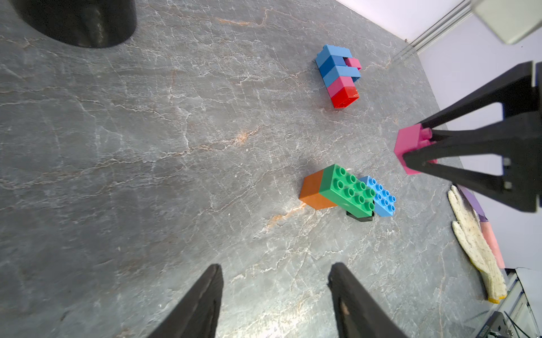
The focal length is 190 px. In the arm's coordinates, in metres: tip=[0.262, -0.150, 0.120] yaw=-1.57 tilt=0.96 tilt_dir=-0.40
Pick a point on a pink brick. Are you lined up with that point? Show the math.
Pink brick: pixel (343, 81)
Where the gripper would land if it went straight down: (219, 263)
Offset right in the picture: about 0.169 m
Offset up in the picture: about 0.253 m
Picture right, in the arm's axes = (cos(yaw), sin(yaw)) = (cos(-1.57), sin(-1.57)) = (0.001, -1.000)
Picture up, in the arm's axes = (-sin(yaw), cos(yaw)) = (1.000, 0.001)
Move = offset right * picture right + offset up * picture up = 0.169 * (0.001, -1.000) + 0.253 * (1.000, 0.001) = (0.253, -0.169) m
Goal = tip + move = (0.262, -0.150) + (0.253, -0.169) = (0.515, -0.319) m
Distance to move = sqrt(0.253^2 + (-0.169)^2) = 0.304 m
Lined up (within 0.02 m)? 0.304 >= 0.02, so no
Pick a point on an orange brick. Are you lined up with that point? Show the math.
Orange brick: pixel (309, 195)
Where the gripper would land if it went straight down: (219, 263)
Offset right in the picture: about 0.095 m
Offset up in the picture: about 0.067 m
Picture right, in the arm's axes = (cos(yaw), sin(yaw)) = (cos(-1.57), sin(-1.57)) = (0.001, -1.000)
Picture up, in the arm's axes = (-sin(yaw), cos(yaw)) = (1.000, 0.001)
Move = offset right * picture right + offset up * picture up = 0.095 * (0.001, -1.000) + 0.067 * (1.000, 0.001) = (0.067, -0.095) m
Goal = tip + move = (0.262, -0.150) + (0.067, -0.095) = (0.329, -0.245) m
Distance to move = sqrt(0.067^2 + (-0.095)^2) = 0.116 m
Lined up (within 0.02 m)? 0.116 >= 0.02, so no
